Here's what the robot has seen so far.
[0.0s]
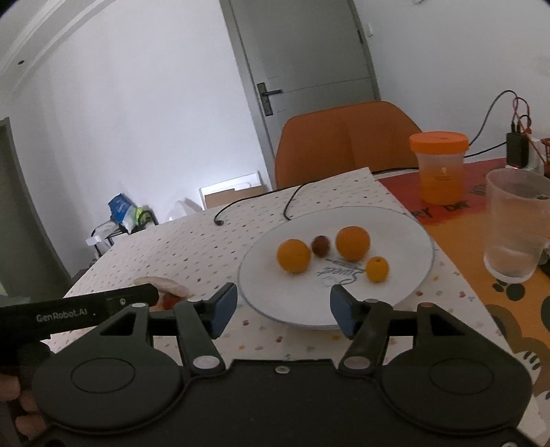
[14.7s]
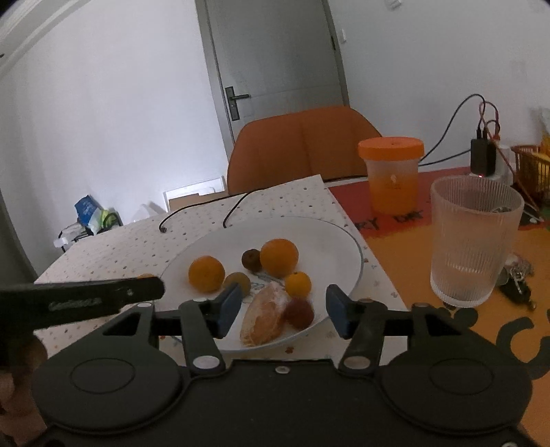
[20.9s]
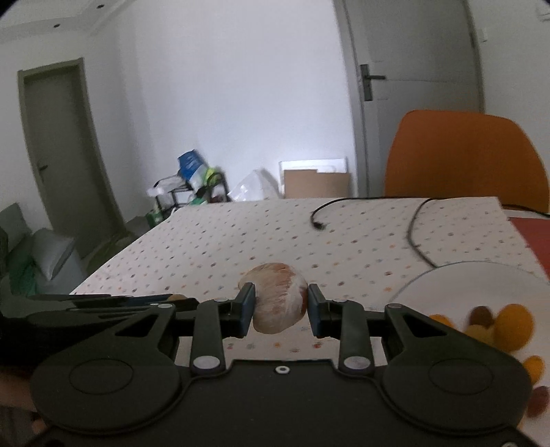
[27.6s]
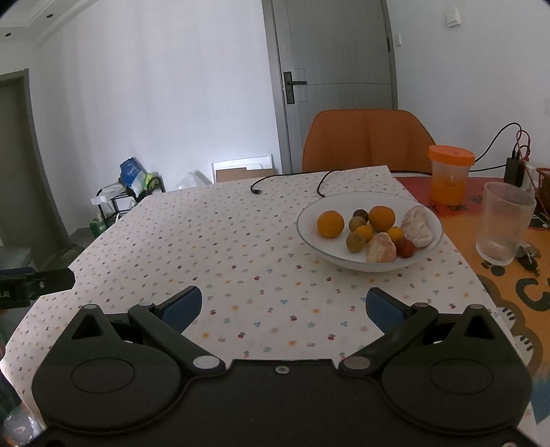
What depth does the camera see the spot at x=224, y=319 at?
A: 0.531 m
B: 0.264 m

B

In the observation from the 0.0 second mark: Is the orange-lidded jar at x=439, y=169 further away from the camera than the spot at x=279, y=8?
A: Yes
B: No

B

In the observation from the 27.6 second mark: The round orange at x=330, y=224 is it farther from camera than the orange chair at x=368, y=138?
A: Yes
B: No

B

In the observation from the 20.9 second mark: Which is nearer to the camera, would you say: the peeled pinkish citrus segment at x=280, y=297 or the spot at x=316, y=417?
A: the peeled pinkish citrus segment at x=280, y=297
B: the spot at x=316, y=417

B

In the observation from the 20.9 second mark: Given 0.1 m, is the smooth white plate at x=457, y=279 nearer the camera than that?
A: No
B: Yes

A

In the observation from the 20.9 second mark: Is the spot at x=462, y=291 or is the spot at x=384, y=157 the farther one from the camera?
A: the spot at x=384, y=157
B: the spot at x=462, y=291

A

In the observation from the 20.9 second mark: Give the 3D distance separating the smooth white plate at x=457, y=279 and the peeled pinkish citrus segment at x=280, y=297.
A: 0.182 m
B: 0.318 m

A

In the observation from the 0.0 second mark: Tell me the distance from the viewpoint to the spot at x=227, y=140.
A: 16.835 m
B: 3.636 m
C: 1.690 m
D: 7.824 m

C

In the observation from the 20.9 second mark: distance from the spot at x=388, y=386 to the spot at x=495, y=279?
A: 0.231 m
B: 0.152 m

A

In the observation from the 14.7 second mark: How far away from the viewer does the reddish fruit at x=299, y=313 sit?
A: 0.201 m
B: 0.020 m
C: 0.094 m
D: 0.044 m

A

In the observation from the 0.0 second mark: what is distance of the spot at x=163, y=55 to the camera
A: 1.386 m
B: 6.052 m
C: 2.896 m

A

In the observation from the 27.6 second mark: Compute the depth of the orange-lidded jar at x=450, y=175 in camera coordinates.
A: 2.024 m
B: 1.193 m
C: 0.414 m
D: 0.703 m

C

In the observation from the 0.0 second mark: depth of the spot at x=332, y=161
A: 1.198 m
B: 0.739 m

B

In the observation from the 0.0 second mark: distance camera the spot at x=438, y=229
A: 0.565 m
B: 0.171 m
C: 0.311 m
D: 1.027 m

C

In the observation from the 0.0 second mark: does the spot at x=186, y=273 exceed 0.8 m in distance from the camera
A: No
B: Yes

A

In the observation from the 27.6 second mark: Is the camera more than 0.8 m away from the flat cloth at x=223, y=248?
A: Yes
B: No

B

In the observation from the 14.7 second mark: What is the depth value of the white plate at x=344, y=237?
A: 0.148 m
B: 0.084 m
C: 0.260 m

C

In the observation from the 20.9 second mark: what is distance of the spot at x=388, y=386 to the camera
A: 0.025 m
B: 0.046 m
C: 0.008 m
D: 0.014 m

B

